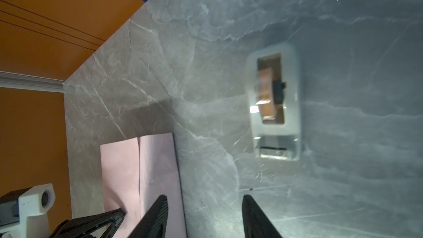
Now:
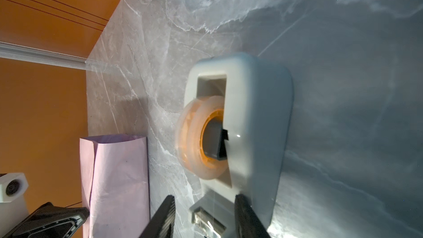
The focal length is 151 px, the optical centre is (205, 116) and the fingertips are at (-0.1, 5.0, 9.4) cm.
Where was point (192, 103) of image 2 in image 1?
[259, 73]
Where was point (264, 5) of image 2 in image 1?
[277, 21]
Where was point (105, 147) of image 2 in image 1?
[149, 138]
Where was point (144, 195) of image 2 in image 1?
[177, 184]
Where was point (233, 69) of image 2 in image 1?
[285, 49]
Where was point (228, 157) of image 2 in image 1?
[285, 100]
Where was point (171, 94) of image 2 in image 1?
[201, 89]
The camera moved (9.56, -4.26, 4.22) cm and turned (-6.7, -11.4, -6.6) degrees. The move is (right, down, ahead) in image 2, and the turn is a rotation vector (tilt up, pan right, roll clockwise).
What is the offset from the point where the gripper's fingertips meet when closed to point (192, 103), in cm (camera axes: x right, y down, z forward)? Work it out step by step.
Same point in image 1: (259, 73)
Lens distortion: small
With the camera's turn undone = (259, 73) rotated by (6.7, 11.4, 6.6) degrees = (306, 57)
Parallax in x = 306 - 192 = 114 px
Pixels from centre = 306 - 205 = 101 px
Depth = (focal length * move right - pixels from centre * move ahead) / parallax = (151 * 9.56 - 101 * 4.22) / 114 = (1443.56 - 426.22) / 114 = 1017.34 / 114 = 8.9 cm
Right of the camera = (x - centre x) * depth / focal length = (192 - 205) * 8.9 / 151 = -0.8 cm
Down from the camera = (y - centre y) * depth / focal length = (103 - 116) * 8.9 / 151 = -0.8 cm
Offset = (right, down, depth) - fingertips = (-0.8, -0.8, 8.9) - (-0.1, 5.0, 9.4) = (-0.7, -5.8, -0.5) cm
Between the fingers? no
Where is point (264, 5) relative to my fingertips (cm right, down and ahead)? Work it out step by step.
Same point in image 1: (277, 21)
Lens distortion: small
With the camera's turn undone = (277, 21) rotated by (6.7, 11.4, 6.6) degrees = (343, -9)
Parallax in x = 343 - 264 = 79 px
Pixels from centre = 343 - 205 = 138 px
Depth = (focal length * move right - pixels from centre * move ahead) / parallax = (151 * 9.56 - 138 * 4.22) / 79 = (1443.56 - 582.36) / 79 = 861.2 / 79 = 10.9 cm
Right of the camera ~ 4.3 cm
Down from the camera ~ -7.6 cm
Offset = (right, down, depth) - fingertips = (4.3, -7.6, 10.9) - (-0.1, 5.0, 9.4) = (4.4, -12.6, 1.5) cm
Between the fingers? no
